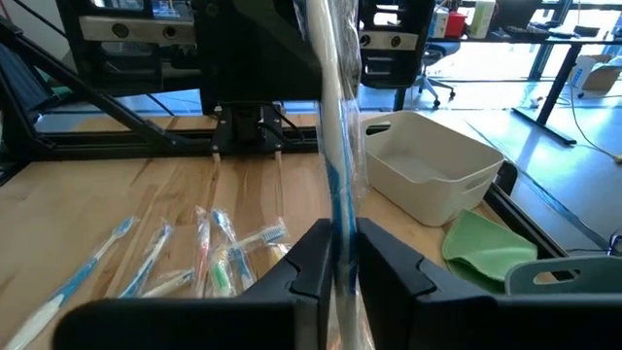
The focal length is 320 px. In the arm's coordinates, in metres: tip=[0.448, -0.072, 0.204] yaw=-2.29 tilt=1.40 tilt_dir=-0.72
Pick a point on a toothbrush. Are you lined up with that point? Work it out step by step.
Toothbrush: pixel (46, 311)
Going straight down, the gripper lands at: (347, 229)
Gap right in the picture ~ -0.261 m
Gap up in the picture ~ 0.104 m, ignoring height (the point only appears below the landing spot because of the viewpoint)
Picture right, in the arm's axes = (cos(yaw), sin(yaw)) = (cos(-2.29), sin(-2.29)) = (-0.659, -0.752)
Picture up, in the arm's axes = (-sin(yaw), cos(yaw)) = (0.752, -0.659)
Move = gap right * picture right + gap up * picture up = -0.261 * (-0.659, -0.752) + 0.104 * (0.752, -0.659) = (0.250, 0.128) m
Goal = tip + move = (0.448, -0.072) + (0.250, 0.128) = (0.698, 0.056) m
Length of the move = sqrt(0.250**2 + 0.128**2) = 0.281 m
Lined up (within 0.02 m)? 0.281 >= 0.02, so no
